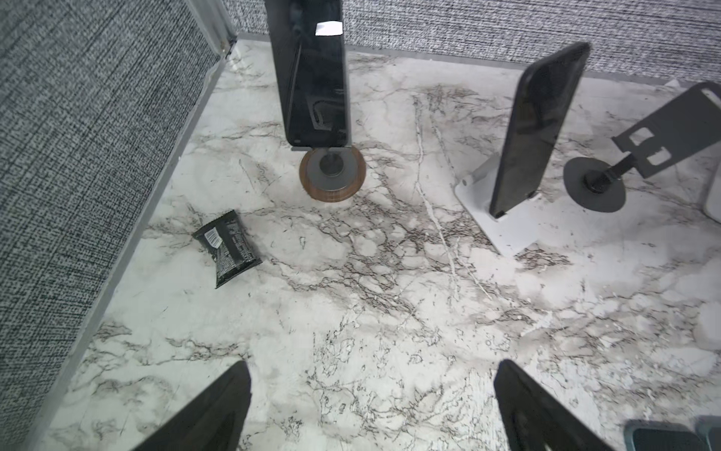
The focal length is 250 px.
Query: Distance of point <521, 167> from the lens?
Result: ~0.252 metres
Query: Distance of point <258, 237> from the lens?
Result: ~0.325 metres
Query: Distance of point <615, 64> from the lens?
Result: ~0.447 metres
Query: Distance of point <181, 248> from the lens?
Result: ~0.320 metres
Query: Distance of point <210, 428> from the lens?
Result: ~0.072 metres
